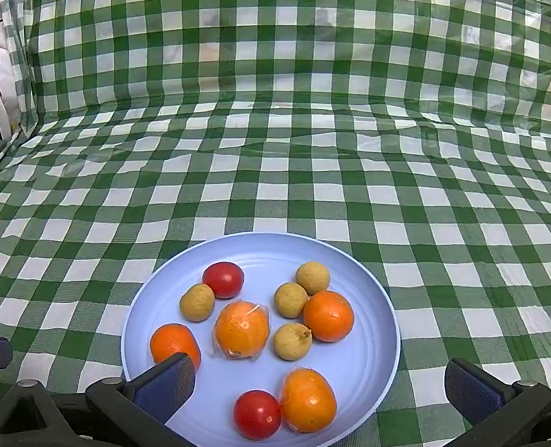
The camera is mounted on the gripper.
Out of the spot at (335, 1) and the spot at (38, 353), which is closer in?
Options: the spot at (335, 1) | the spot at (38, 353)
the spot at (38, 353)

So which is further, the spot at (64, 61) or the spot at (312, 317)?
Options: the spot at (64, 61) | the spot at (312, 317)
the spot at (64, 61)

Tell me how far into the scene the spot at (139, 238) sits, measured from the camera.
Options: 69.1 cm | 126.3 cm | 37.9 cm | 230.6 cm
37.9 cm

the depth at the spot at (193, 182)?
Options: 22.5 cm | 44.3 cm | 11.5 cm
44.3 cm

